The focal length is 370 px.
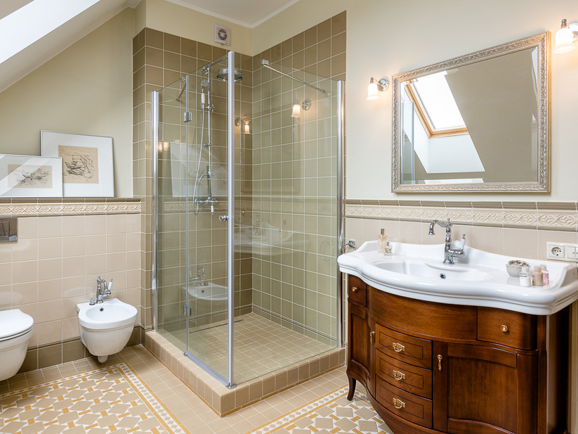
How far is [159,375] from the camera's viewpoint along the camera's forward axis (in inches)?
101

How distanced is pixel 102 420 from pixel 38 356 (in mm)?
978

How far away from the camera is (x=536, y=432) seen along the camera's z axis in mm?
1481

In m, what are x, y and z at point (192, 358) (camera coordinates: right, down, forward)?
(-0.66, 0.97, 2.53)

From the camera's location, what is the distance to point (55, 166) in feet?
8.77

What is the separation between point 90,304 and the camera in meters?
2.72

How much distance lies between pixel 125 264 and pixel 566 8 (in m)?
3.18

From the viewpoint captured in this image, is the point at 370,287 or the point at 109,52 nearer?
the point at 370,287

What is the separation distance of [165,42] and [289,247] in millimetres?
1961

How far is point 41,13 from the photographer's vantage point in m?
2.23

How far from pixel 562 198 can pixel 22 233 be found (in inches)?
127

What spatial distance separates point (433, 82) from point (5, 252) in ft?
9.74

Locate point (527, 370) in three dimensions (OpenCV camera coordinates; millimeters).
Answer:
(934, 602, 1484)

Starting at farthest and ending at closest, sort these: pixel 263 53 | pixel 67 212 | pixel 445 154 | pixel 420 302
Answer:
pixel 263 53 → pixel 67 212 → pixel 445 154 → pixel 420 302

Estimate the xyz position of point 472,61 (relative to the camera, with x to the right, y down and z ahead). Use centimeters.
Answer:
(98, -83, 204)

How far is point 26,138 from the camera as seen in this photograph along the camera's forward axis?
8.52ft

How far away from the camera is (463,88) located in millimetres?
2079

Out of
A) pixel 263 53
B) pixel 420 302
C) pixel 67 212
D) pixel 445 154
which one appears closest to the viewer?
pixel 420 302

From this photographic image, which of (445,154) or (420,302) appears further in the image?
(445,154)

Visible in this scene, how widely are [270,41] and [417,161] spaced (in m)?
1.95

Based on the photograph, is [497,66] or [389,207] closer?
[497,66]

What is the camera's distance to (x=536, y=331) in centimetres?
148

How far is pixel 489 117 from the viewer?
6.53ft
